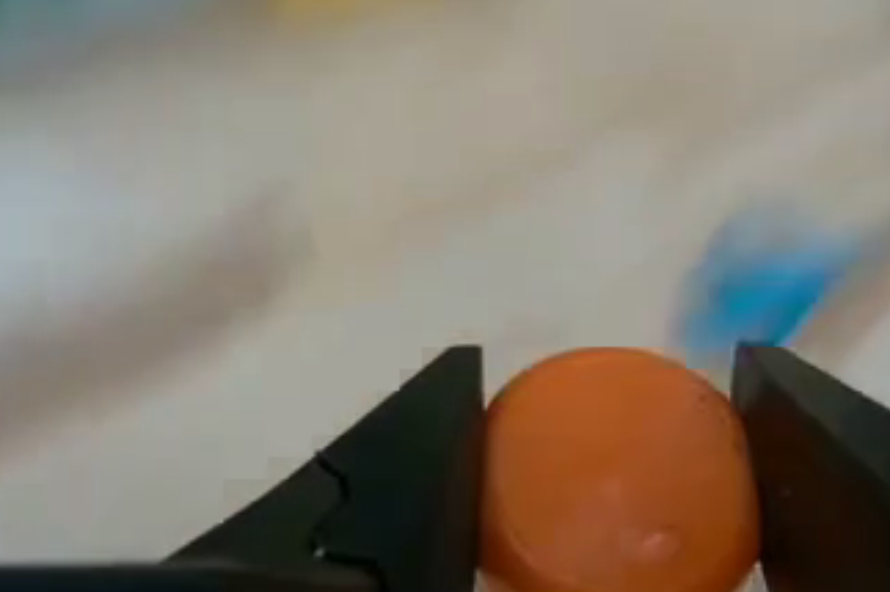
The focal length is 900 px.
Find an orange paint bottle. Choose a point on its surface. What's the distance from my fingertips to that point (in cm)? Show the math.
Where the fingertips would meet: at (620, 390), depth ≈ 11.0 cm
Orange paint bottle: at (621, 499), depth ≈ 9.1 cm
Ahead = object depth − fingertip depth = 9.1 − 11.0 = -1.9 cm
Right of the fingertips ≈ -0.2 cm
Down from the fingertips ≈ 0.8 cm
Total distance = √(ahead² + right² + down²) = √((-1.9)² + (-0.2)² + 0.8²) = 2.1 cm
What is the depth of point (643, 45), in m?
0.37
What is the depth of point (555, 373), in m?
0.10
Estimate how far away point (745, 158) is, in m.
0.39
